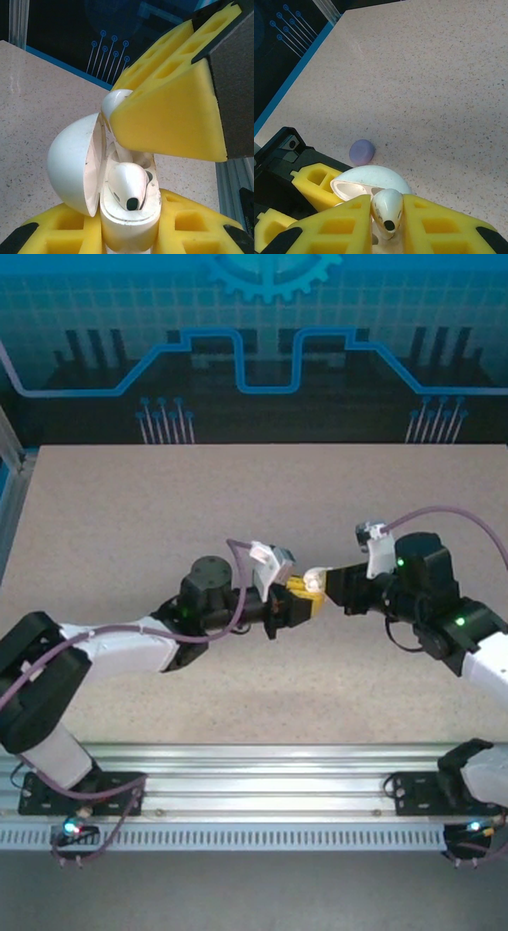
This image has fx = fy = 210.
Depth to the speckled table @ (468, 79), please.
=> Its depth is about 36.4 centimetres.
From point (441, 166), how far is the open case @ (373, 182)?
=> They're about 23.6 centimetres apart.
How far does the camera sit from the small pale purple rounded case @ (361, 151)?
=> About 37.5 centimetres from the camera.
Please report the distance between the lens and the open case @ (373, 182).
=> It's about 9.8 centimetres away.
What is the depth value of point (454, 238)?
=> The camera is 5.7 centimetres from point (454, 238).
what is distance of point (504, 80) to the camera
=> The depth is 33.0 centimetres.
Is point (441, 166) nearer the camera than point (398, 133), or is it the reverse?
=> Point (441, 166) is closer to the camera.
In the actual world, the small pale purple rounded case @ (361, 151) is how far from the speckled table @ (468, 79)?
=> Around 23.0 centimetres, point to point.
